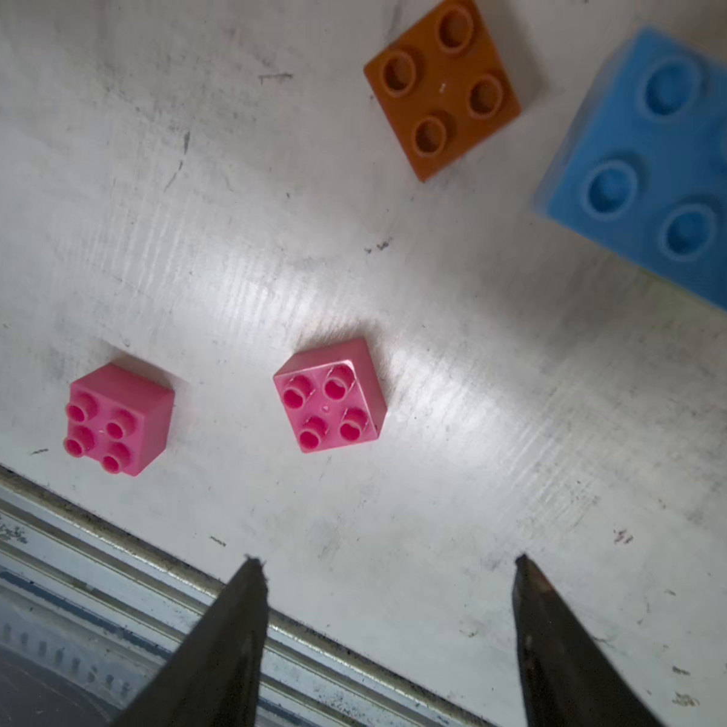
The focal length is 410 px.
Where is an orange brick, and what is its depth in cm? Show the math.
Position in the image: (438, 79)
Opposite edges: (386, 116), (499, 57)
Size in the image = √((499 - 386)² + (116 - 57)²) = 127 px
Actual size ≈ 3.3 cm
Distance from the camera = focal length · actual size / size in the image = 410 · 3.3 / 127 = 10.7 cm
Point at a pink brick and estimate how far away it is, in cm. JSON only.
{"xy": [120, 407], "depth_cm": 16.2}
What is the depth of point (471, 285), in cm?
14.6
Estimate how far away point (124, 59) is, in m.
0.134
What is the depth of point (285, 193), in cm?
14.2
